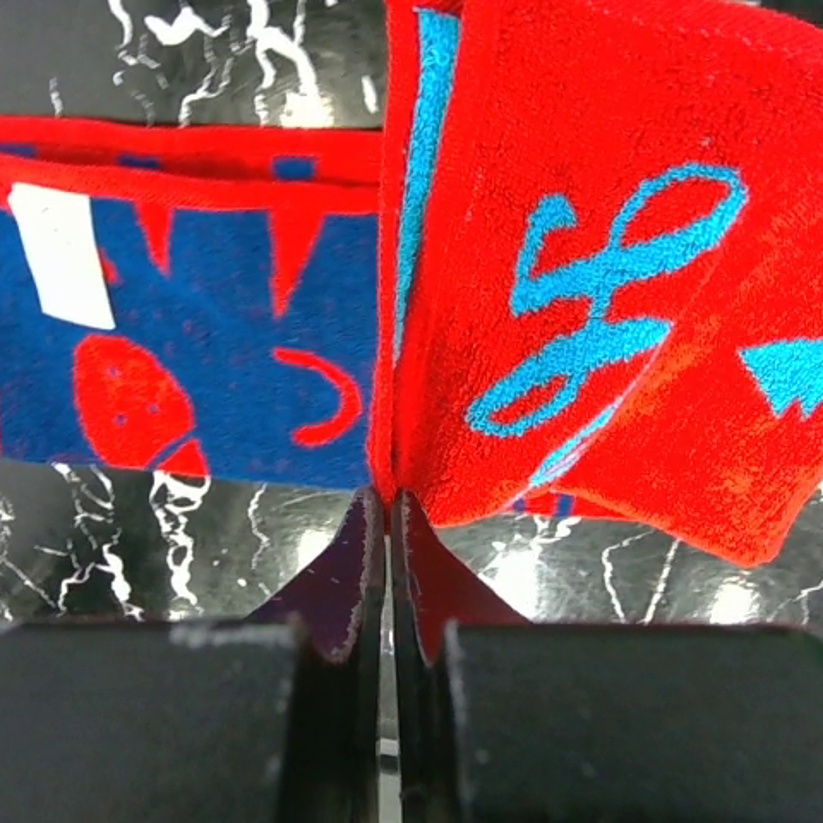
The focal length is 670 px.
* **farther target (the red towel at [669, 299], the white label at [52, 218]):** white label
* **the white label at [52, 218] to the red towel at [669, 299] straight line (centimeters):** 19
